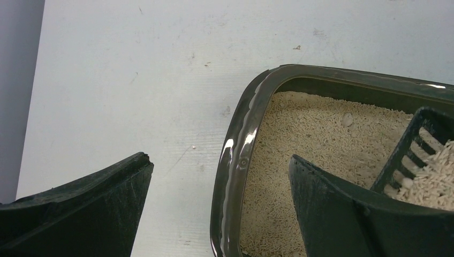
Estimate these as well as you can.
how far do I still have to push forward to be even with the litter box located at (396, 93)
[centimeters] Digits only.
10.0

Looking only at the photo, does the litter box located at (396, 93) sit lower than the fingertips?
no

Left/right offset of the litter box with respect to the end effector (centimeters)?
right: 18.0

